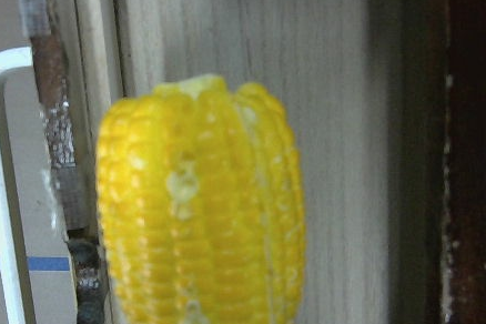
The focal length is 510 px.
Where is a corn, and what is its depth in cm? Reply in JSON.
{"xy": [202, 210], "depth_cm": 10.7}
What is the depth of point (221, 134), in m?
0.108
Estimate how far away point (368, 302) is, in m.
0.197
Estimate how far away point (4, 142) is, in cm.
20.5
